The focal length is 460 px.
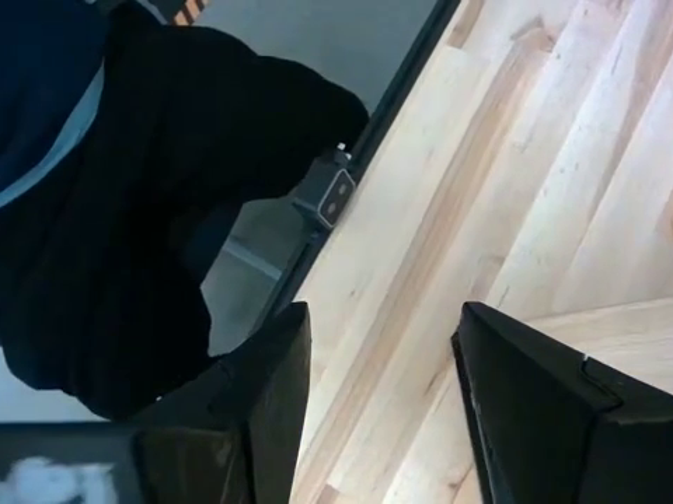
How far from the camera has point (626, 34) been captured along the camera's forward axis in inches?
15.32

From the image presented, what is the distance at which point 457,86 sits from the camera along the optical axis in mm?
412

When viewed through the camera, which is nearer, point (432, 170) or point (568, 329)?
point (568, 329)

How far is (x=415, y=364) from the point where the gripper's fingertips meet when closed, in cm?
27.1

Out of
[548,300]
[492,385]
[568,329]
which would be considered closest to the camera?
[492,385]

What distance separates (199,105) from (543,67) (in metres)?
0.455

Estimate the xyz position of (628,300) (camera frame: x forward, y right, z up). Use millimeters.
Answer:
(344, 227, -37)

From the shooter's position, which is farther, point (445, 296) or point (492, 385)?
point (445, 296)

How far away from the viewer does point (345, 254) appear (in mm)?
398

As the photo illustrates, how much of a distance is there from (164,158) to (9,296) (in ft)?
0.906

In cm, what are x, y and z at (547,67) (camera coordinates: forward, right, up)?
(39.7, 18.8, 16.4)

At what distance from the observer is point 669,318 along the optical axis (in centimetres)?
20.5

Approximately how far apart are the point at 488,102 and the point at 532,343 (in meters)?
0.368

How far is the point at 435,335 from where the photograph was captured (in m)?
0.367

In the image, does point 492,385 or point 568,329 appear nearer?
point 492,385

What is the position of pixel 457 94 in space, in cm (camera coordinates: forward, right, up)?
(41.0, 11.0, 14.3)

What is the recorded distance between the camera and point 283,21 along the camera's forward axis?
1.349 metres

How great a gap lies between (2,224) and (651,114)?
0.776 metres

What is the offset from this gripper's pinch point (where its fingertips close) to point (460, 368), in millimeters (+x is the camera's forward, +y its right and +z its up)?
(247, 83, -74)

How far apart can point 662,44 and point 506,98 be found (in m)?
0.139

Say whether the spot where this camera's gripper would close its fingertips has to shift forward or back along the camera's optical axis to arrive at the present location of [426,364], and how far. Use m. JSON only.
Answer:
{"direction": "forward", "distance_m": 0.255}

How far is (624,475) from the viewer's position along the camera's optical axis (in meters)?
0.052

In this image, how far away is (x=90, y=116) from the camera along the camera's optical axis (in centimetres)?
64.6

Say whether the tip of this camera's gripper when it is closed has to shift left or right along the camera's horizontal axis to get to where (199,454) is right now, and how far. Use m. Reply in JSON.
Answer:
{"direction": "left", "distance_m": 0.028}

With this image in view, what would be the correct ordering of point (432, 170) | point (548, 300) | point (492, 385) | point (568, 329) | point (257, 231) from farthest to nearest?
point (257, 231) → point (432, 170) → point (548, 300) → point (568, 329) → point (492, 385)

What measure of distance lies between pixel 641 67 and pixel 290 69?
1.472 ft

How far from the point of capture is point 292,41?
1314mm
